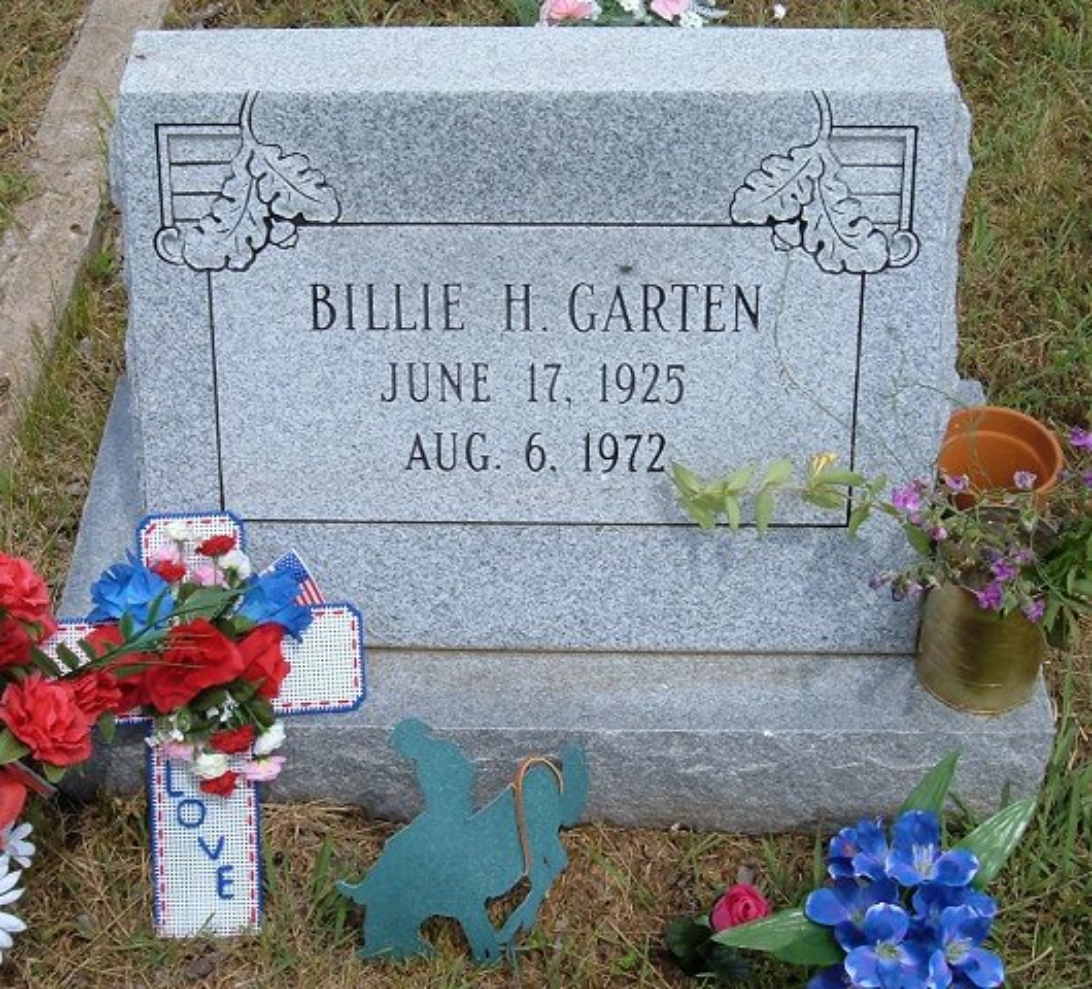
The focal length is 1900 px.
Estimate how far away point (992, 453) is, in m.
3.244
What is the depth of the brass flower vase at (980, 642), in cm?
297.9
